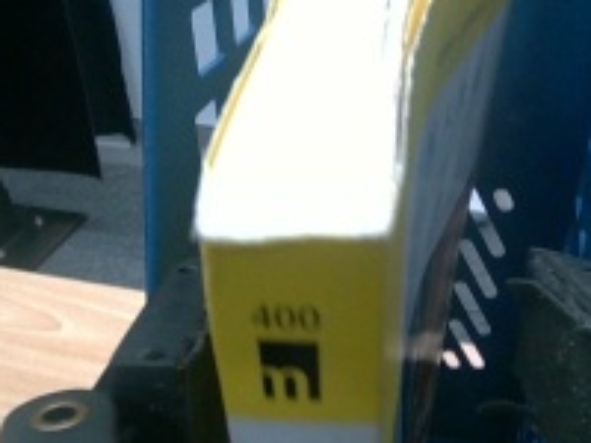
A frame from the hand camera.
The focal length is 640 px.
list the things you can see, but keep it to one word book
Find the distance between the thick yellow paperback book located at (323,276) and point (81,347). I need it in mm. Roughly 344 millimetres
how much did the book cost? i can't tell the price of the book from this photo.
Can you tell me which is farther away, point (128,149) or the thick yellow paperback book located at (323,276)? Point (128,149)
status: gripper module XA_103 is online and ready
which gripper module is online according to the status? the gripper module that's online is XA_103.
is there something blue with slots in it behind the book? yes, there is
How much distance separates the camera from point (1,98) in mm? Roughly 1401 millimetres
